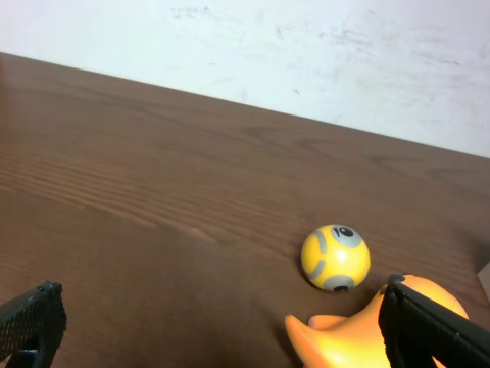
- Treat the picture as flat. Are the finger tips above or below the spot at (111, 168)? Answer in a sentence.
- The finger tips appear below the spot at (111, 168) in the picture.
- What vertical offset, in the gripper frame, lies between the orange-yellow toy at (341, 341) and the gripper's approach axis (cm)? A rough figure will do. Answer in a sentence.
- Seen from the wrist camera, the orange-yellow toy at (341, 341) sits off the gripper axis vertically, at 10 cm down.
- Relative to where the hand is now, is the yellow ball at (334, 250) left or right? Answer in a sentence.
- With the gripper as reference, the yellow ball at (334, 250) sits to the right.
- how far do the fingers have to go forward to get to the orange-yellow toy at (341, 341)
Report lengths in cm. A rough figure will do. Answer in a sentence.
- Along the tool axis, the orange-yellow toy at (341, 341) sits beyond the tool tip by 7 cm.
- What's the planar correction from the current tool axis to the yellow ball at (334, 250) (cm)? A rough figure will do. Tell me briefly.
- The gripper should go 10 cm right and 10 cm down.
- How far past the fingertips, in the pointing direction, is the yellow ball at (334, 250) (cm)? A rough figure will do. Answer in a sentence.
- The remaining forward travel before the fingers are even with the yellow ball at (334, 250) is 15 cm.
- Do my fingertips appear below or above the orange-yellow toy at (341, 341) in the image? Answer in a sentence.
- In the image, the fingertips are above the orange-yellow toy at (341, 341).
